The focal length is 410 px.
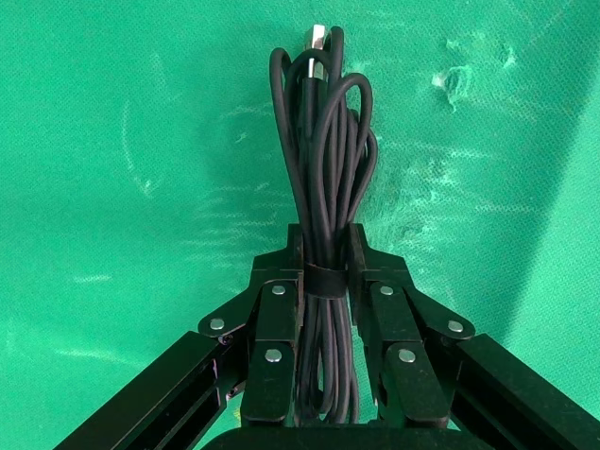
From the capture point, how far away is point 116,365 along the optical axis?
8.08 inches

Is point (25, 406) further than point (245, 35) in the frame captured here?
Yes

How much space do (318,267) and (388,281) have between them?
0.120 feet

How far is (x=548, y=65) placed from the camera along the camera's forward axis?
0.155 m

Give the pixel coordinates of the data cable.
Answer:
[322, 141]

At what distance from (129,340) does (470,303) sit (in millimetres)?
162

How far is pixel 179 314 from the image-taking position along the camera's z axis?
0.195m

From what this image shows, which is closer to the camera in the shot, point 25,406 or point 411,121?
point 411,121

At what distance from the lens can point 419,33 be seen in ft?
0.518

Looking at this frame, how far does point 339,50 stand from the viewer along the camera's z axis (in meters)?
0.144

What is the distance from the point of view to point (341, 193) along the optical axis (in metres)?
0.152

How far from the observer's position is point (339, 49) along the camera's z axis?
145mm

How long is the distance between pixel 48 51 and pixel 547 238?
0.737 feet

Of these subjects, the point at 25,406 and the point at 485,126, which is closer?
the point at 485,126

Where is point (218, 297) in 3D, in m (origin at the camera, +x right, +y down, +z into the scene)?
(-0.038, 0.034, 0.191)

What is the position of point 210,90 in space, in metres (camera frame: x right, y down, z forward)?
(-0.037, -0.056, 0.171)

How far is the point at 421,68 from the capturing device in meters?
0.160
